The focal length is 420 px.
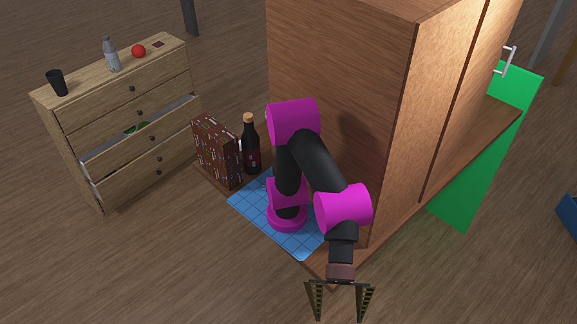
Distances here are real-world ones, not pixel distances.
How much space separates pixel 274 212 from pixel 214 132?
29.8cm

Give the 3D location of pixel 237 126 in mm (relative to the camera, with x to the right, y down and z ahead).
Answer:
(-343, -243, 2849)

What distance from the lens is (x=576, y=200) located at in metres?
2.248

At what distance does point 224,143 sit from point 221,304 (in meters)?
1.030

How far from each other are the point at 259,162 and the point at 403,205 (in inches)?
18.68

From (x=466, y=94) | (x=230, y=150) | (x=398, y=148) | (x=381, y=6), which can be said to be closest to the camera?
(x=381, y=6)

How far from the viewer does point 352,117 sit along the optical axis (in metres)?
0.958

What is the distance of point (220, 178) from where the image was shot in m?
1.351

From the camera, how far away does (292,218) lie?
48.36 inches

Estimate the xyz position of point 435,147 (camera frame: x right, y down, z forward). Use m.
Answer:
(0.401, -0.040, 1.144)

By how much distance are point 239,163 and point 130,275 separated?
1113mm

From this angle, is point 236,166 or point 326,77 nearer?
point 326,77

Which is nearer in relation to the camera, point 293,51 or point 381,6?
point 381,6

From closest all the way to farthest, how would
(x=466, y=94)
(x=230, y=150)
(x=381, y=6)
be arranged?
(x=381, y=6), (x=466, y=94), (x=230, y=150)

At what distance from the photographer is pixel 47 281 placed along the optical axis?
2.030 m

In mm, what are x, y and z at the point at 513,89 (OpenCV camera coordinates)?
(874, -281, 1629)

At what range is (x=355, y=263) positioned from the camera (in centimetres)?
116.1

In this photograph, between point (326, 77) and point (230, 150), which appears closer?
point (326, 77)

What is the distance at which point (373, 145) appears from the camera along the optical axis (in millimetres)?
951

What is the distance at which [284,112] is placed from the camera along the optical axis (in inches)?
35.08

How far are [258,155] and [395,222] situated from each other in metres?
0.473

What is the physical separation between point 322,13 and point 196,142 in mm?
653

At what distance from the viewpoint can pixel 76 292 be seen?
1987mm
